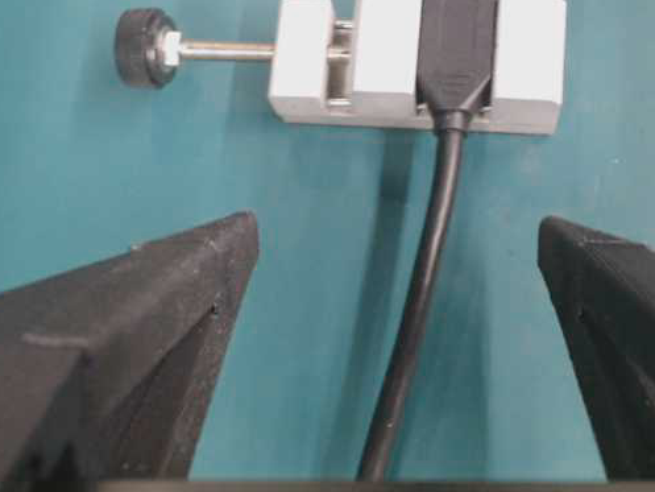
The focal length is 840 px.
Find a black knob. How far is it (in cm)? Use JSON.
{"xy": [141, 27], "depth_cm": 18.7}
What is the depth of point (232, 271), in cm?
14.9
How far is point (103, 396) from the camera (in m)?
0.097
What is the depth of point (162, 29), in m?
0.192
